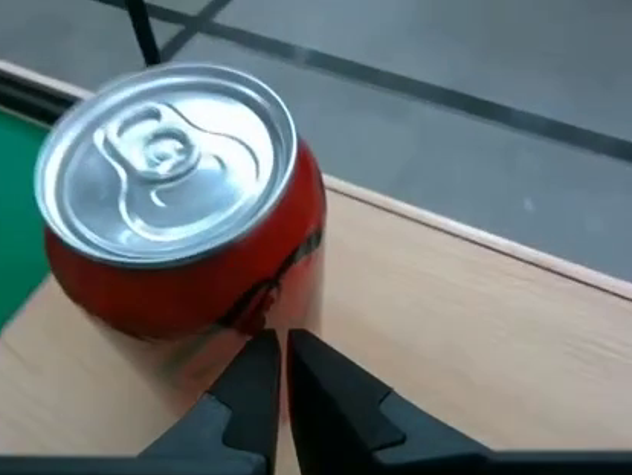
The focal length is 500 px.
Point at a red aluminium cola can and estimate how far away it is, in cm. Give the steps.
Pixel: (182, 199)
Edges: (65, 290), (309, 152)
Apparent span = √((309 − 65)² + (290 − 152)²) = 280 px
True span ≈ 6.0 cm
Distance = focal length × true span / apparent span = 500 × 6.0 / 280 = 10.7 cm
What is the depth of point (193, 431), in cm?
6.3
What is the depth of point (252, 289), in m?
0.102
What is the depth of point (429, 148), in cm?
134.7
